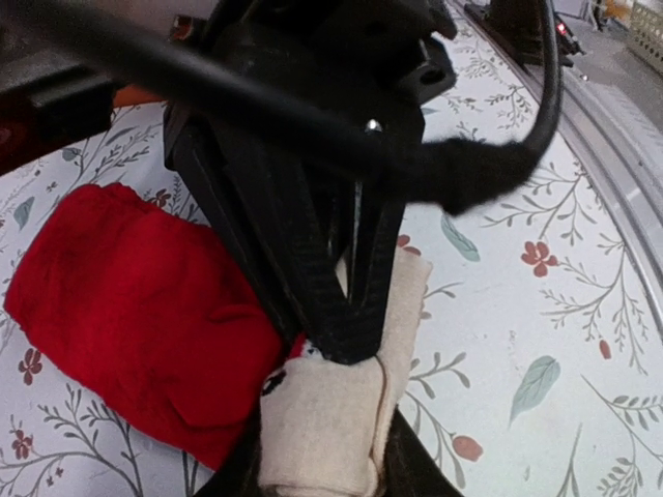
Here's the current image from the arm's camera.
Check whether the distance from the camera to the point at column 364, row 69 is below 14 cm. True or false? true
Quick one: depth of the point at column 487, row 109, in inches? approx. 8.3 in
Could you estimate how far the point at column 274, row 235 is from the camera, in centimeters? approx. 8.2 cm
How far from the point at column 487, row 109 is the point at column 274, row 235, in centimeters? approx. 19.7 cm
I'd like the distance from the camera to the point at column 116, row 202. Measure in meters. approx. 0.135 m
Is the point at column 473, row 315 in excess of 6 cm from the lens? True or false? true
